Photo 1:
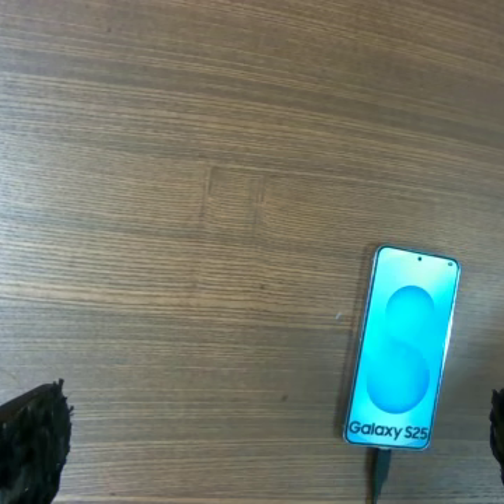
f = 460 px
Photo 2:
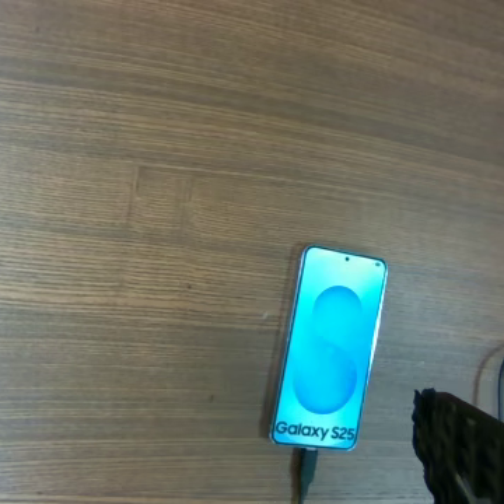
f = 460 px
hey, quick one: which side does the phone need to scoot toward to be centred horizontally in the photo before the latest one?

left

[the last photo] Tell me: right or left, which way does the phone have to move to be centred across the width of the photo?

left

